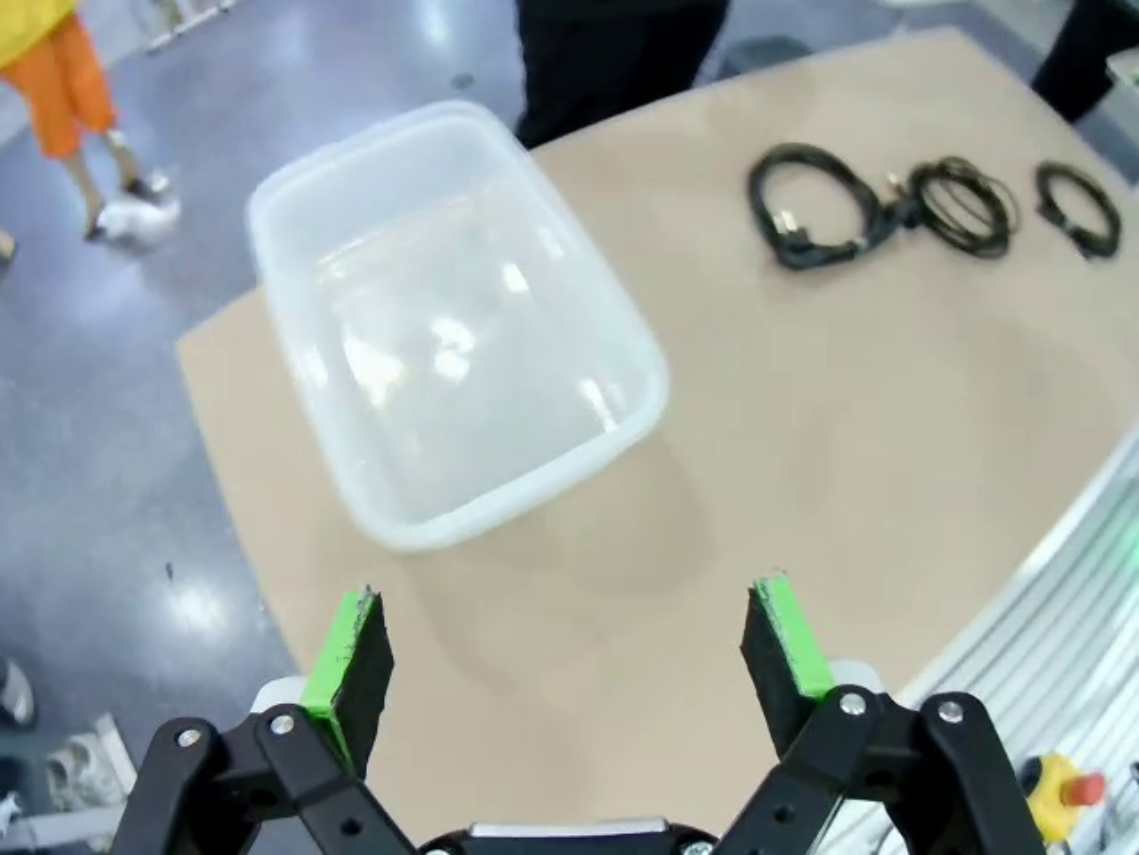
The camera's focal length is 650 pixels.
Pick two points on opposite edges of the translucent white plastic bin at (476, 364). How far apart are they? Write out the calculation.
Physical span ≈ 22.0 cm
Edges: (299, 391), (594, 244)
Apparent span = sqrt((594 - 299)^2 + (391 - 244)^2) = 330 px
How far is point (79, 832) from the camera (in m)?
1.015
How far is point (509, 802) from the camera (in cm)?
40.2
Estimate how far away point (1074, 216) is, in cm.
61.9
